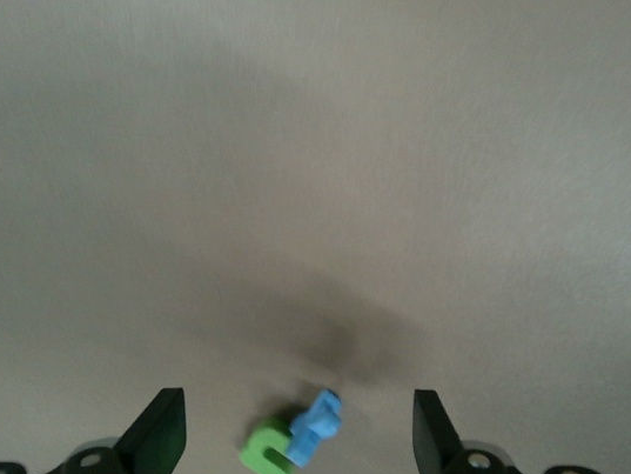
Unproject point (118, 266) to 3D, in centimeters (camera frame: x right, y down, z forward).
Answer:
(-8.0, 1.2, 18.7)

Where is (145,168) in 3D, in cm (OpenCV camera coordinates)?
(-6.6, -2.6, 17.9)

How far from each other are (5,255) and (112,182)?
0.06 metres

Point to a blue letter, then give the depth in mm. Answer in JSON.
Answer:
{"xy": [316, 426], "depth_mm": 173}

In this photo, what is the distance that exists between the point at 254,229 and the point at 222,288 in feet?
0.09

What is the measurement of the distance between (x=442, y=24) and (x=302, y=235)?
0.09m

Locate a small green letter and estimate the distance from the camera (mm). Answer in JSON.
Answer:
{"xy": [264, 454], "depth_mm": 187}

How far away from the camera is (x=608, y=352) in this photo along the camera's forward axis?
0.17 m

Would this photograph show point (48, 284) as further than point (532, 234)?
Yes

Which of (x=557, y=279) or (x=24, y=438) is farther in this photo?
(x=24, y=438)

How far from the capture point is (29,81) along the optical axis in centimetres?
17.9

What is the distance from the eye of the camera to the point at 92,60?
174 mm

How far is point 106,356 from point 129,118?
100 millimetres

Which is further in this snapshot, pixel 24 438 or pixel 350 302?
pixel 24 438

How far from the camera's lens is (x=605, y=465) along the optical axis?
0.18m

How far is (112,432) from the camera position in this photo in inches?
7.92

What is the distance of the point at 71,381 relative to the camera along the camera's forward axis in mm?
199

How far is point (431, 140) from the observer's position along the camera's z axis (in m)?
0.16

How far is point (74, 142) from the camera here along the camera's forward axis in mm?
181
